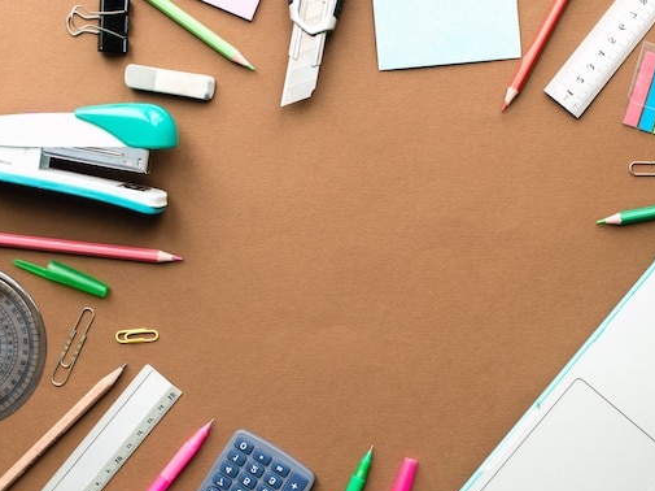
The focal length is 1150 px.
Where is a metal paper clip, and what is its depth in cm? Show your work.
Location: (77, 346)
Endpoints: (56, 385), (90, 308)
Apparent span = √((90 - 56)² + (385 - 308)²) = 84 px
Physical span ≈ 5.0 cm
Distance from the camera = focal length · physical span / apparent span = 1150 · 5.0 / 84 = 68.5 cm
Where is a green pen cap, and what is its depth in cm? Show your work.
Location: (66, 277)
Endpoints: (14, 260), (108, 290)
Apparent span = √((108 - 14)² + (290 - 260)²) = 99 px
Physical span ≈ 5.8 cm
Distance from the camera = focal length · physical span / apparent span = 1150 · 5.8 / 99 = 67.4 cm
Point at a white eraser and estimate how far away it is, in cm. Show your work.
Location: (170, 82)
Endpoints: (125, 74), (214, 88)
Apparent span = √((214 - 125)² + (88 - 74)²) = 90 px
Physical span ≈ 5.3 cm
Distance from the camera = focal length · physical span / apparent span = 1150 · 5.3 / 90 = 67.7 cm
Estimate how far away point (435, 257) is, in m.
0.683
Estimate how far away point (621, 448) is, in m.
0.649
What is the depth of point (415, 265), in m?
0.683
